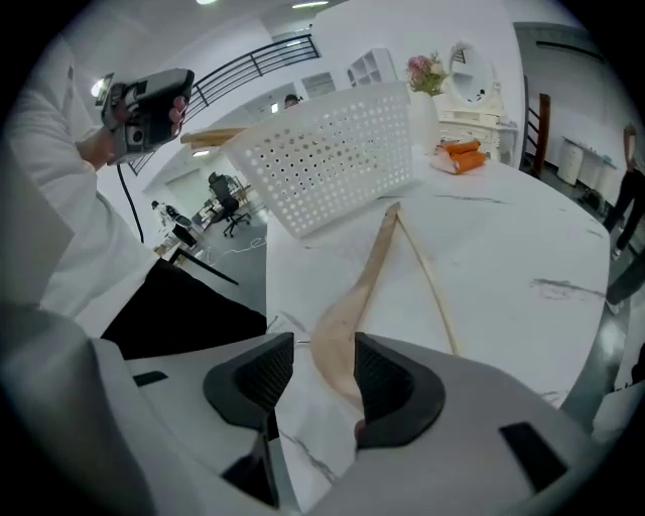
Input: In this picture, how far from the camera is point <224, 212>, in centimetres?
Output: 244.7 cm
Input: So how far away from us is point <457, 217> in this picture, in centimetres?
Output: 19.7 cm
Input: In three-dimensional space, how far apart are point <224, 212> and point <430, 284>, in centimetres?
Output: 313.7 cm
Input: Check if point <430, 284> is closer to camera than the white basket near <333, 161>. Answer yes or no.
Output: yes
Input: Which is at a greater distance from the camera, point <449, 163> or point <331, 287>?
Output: point <449, 163>
